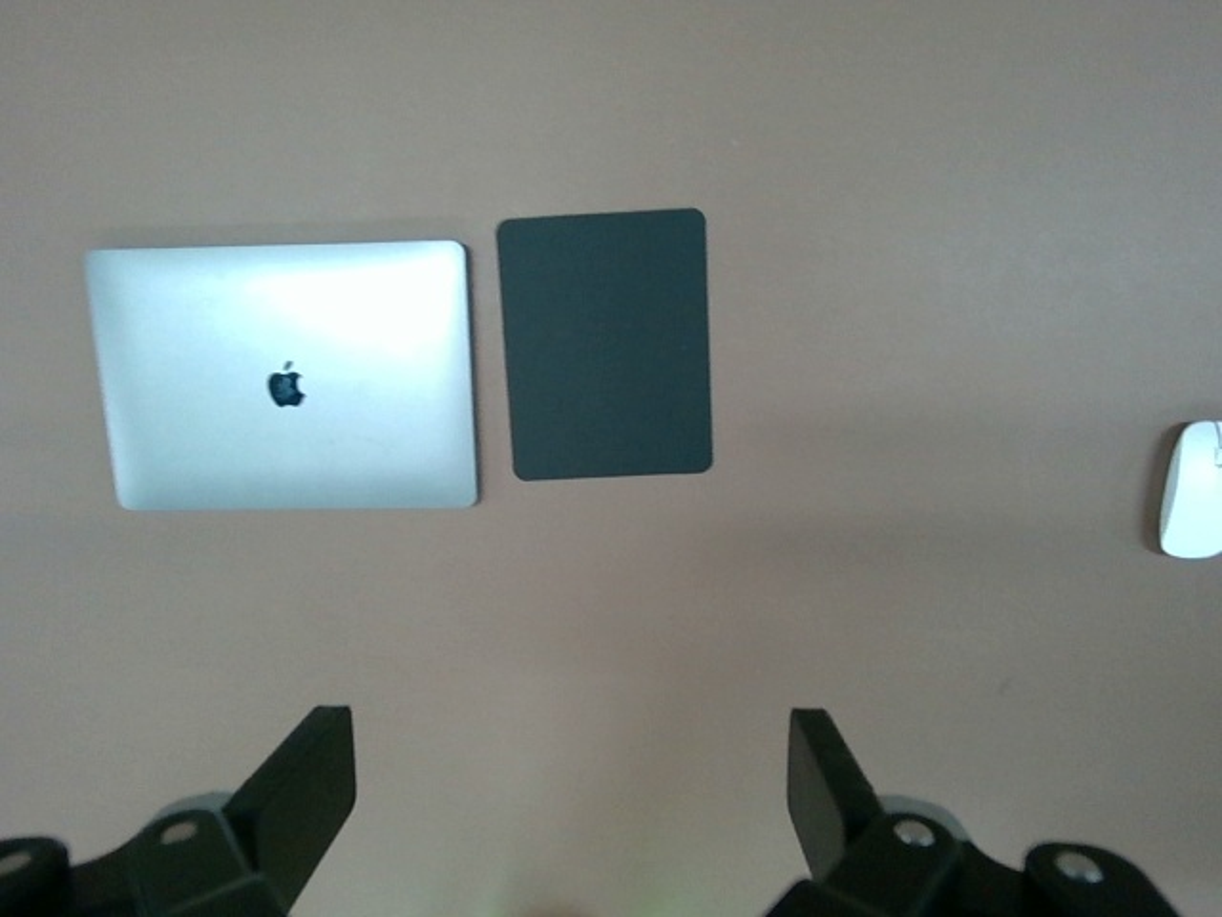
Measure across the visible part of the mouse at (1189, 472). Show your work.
True size ≈ 11.2 cm
Edges: (1189, 423), (1189, 558)
Apparent size = 558 − 423 = 135 px
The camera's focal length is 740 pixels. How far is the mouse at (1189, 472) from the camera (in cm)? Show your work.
Distance = focal length × true size ÷ apparent size = 740 × 11.2 ÷ 135 = 61.4 cm
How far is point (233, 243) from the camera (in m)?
0.584
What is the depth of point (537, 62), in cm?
55.7
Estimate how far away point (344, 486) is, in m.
0.613
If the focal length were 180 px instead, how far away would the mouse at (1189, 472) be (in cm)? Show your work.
Distance = focal length × true size ÷ apparent size = 180 × 11.2 ÷ 135 = 14.9 cm
